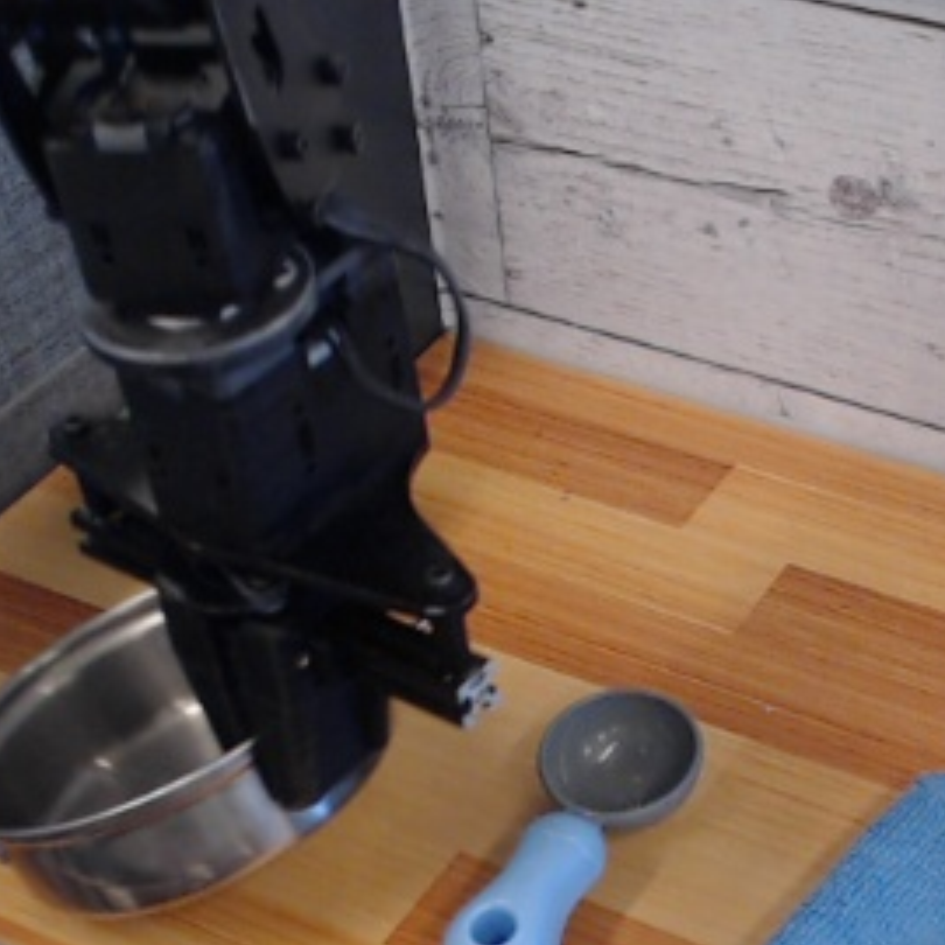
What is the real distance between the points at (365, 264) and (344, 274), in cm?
0.5
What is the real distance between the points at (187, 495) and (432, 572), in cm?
4.7
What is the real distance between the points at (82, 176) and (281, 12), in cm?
4.1
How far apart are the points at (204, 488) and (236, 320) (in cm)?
3.7
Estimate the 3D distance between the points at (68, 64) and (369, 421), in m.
0.078
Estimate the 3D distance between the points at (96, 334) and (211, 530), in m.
0.044
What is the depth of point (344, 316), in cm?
37.5
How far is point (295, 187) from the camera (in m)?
0.345
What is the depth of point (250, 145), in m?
0.346
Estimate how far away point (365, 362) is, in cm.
38.4
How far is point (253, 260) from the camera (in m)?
0.350
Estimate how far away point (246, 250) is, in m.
0.347
